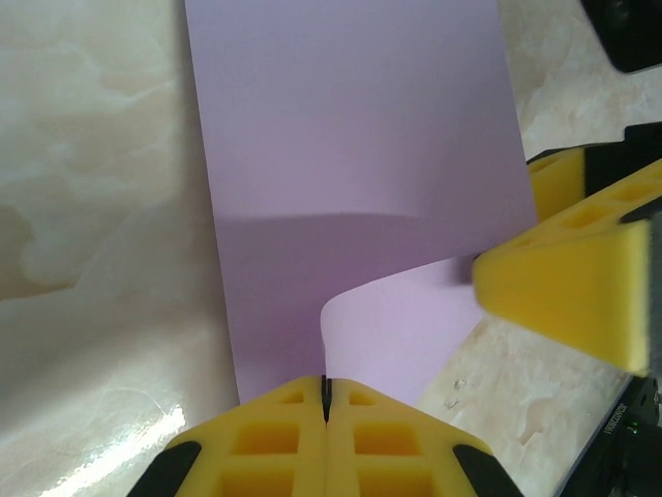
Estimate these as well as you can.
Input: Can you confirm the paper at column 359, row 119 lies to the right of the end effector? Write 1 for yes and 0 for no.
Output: 1
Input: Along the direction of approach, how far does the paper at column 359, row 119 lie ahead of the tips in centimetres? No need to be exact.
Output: 7 centimeters.
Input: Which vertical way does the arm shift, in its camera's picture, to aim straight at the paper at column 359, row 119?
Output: Up.
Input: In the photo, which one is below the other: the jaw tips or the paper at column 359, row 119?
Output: The jaw tips.
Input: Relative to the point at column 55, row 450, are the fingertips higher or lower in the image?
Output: Higher.
